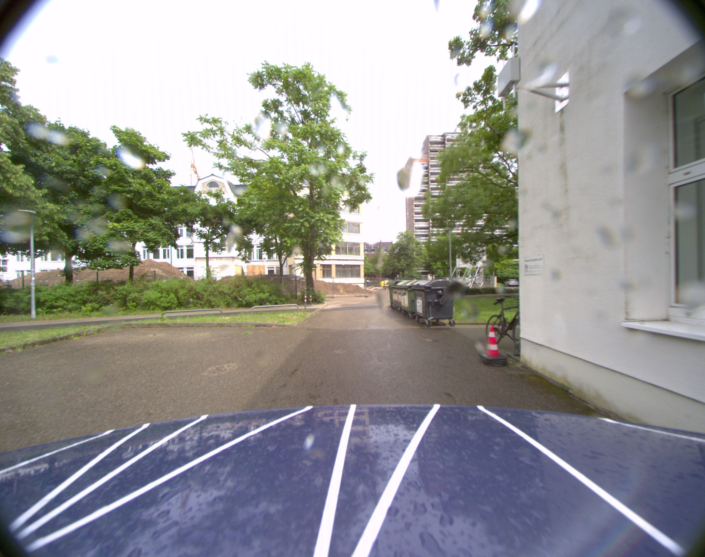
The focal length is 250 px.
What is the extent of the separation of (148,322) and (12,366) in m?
5.27

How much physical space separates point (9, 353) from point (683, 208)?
11544 mm

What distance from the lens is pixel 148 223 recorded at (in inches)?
529

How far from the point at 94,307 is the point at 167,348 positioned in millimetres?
10070

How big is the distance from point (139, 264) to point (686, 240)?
59.2 ft

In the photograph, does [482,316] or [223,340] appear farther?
[482,316]

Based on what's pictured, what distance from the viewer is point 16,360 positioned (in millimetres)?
5453

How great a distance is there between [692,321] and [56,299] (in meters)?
19.7

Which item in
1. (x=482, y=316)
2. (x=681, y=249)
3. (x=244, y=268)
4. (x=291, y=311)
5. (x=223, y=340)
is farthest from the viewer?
(x=244, y=268)

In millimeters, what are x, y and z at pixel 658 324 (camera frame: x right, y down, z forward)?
(2885, 405, 2341)

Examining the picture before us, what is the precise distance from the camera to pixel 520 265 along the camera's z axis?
12.7 ft

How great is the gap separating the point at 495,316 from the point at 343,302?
1140cm

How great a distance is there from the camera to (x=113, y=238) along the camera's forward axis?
40.2 ft

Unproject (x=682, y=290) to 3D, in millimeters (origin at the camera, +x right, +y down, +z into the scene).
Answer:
(3011, 82, 2268)

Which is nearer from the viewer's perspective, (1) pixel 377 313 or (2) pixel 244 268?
(1) pixel 377 313

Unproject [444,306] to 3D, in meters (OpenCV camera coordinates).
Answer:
(2.65, 0.75, 7.26)

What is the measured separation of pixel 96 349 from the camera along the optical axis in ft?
20.2

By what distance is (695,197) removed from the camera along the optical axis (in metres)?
2.19

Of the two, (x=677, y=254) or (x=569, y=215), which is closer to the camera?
(x=677, y=254)

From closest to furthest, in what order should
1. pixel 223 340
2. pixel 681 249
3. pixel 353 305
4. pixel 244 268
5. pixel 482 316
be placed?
pixel 681 249 < pixel 223 340 < pixel 482 316 < pixel 353 305 < pixel 244 268

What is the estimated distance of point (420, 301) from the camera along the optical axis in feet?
25.0

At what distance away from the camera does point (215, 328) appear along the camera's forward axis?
26.1 ft

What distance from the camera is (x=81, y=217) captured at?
1338 cm
